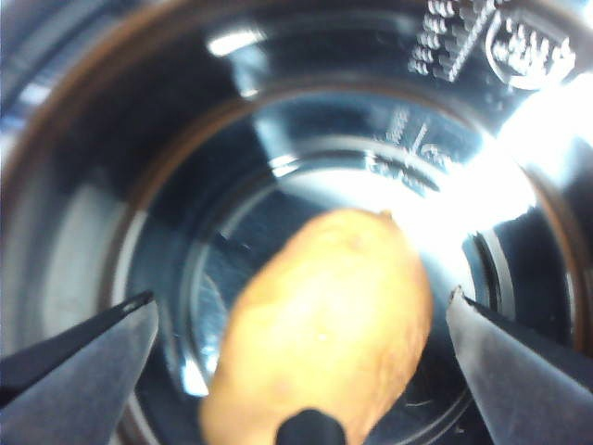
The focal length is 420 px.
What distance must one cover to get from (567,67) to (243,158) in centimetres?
12.4

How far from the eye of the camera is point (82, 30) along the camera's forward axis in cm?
12.7

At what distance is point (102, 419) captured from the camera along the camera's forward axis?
0.090 meters

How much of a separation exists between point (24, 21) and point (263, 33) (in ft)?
0.232

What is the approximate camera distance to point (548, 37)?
0.391 ft

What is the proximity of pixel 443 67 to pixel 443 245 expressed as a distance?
77 millimetres

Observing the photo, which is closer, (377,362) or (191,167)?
(377,362)

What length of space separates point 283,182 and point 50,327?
0.112 m

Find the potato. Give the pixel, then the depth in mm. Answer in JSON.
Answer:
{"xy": [320, 324], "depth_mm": 115}

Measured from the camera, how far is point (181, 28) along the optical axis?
13.5 cm

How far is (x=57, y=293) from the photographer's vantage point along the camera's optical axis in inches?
5.67

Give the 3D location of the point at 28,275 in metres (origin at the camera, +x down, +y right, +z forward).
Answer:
(0.017, -0.088, 0.133)

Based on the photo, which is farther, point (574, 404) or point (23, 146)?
point (23, 146)

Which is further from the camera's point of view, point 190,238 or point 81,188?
point 190,238

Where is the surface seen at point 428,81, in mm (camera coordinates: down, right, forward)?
(-50, 44, 149)

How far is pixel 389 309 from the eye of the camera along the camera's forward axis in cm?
11.7

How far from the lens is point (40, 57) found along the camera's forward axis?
126 millimetres

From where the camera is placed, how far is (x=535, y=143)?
14.1cm
